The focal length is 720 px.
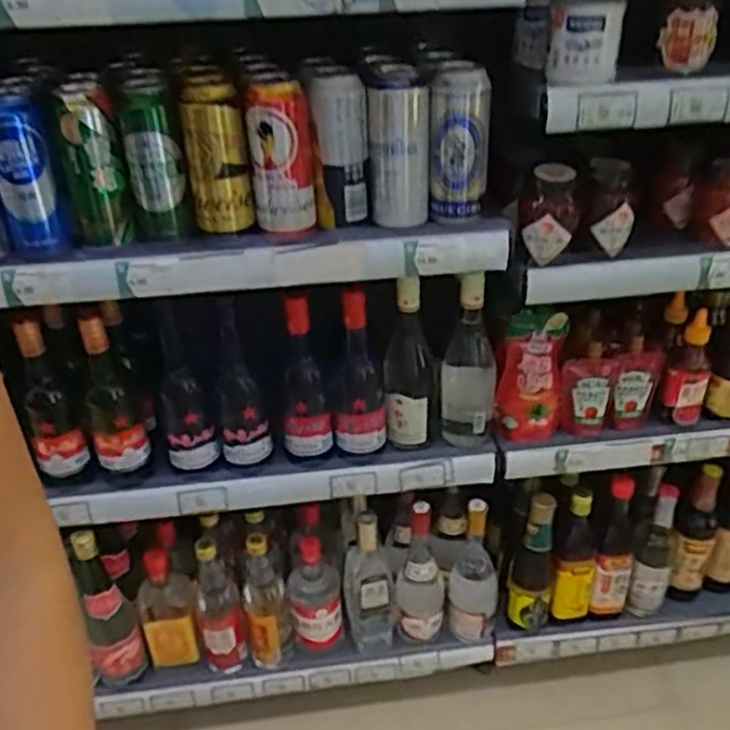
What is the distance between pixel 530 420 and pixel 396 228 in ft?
1.17

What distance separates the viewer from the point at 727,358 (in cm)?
99.5

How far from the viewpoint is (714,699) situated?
45.47 inches

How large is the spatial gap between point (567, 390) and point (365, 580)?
1.315ft

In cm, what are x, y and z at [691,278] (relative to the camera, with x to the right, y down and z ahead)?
(39.3, -10.4, 86.8)

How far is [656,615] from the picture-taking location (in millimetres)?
1191

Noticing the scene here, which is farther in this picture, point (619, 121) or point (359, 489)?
point (359, 489)

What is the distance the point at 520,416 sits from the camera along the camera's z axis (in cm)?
100.3

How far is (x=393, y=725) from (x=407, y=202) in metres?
0.85

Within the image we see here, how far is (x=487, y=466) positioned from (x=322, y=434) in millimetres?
231

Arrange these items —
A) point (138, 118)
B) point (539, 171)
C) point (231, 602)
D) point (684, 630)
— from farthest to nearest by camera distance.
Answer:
point (684, 630), point (231, 602), point (539, 171), point (138, 118)

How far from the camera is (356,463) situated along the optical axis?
38.63 inches

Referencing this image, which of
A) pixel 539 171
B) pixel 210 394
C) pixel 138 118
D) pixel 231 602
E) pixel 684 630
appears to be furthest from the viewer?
pixel 684 630

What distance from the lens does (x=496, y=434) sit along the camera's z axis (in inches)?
40.23

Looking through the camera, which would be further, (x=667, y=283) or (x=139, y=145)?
(x=667, y=283)

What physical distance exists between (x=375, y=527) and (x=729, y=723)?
0.64 m

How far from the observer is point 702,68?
75.9 cm

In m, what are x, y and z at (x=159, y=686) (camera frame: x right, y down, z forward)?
(-0.314, 0.490, 1.100)

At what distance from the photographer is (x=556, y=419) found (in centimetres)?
101.5

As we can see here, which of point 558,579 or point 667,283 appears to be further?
point 558,579

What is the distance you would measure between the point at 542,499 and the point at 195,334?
54.1cm

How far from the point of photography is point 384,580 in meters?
1.06

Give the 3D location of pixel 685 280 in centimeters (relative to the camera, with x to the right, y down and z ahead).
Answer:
(38.9, -10.2, 87.6)
